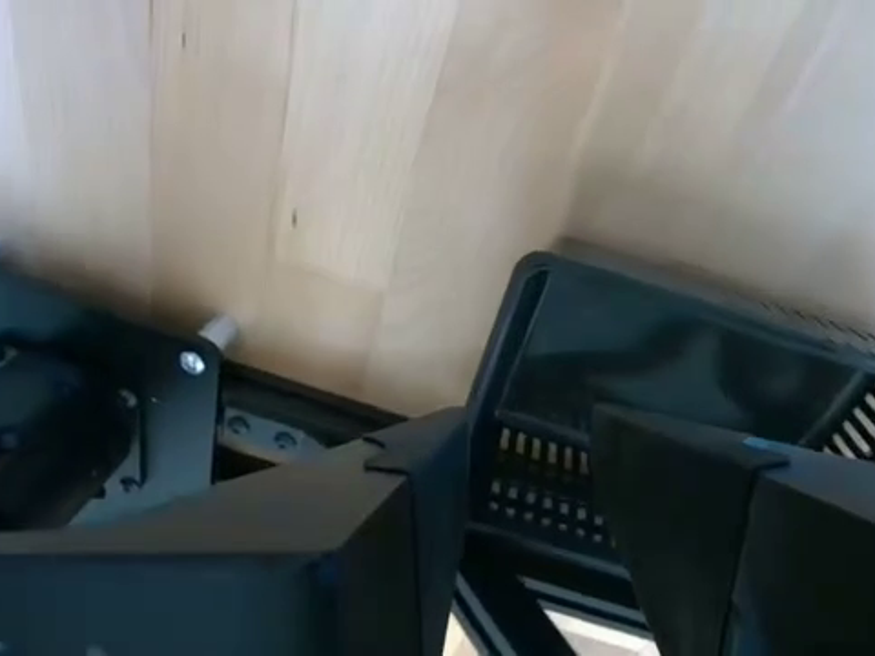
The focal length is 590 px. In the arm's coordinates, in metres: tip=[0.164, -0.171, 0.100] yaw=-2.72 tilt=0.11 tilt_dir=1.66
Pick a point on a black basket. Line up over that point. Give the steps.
Black basket: pixel (624, 334)
Spot straight below the gripper: (509, 242)
Gap right in the image ≈ 0.044 m
Gap up in the image ≈ -0.035 m
Image right, in the arm's axes = (cos(yaw), sin(yaw)) = (cos(-2.72), sin(-2.72)) = (-0.912, -0.409)
Image up, in the arm's axes = (-sin(yaw), cos(yaw)) = (0.409, -0.912)
Move = gap right * image right + gap up * image up = 0.044 * (-0.912, -0.409) + (-0.035) * (0.409, -0.912) = (-0.054, 0.014) m
Goal = tip + move = (0.164, -0.171) + (-0.054, 0.014) = (0.110, -0.157) m
Length of the move = sqrt((-0.054)^2 + 0.014^2) = 0.056 m
Lined up to begin with (within 0.02 m)? 0.056 >= 0.02, so no
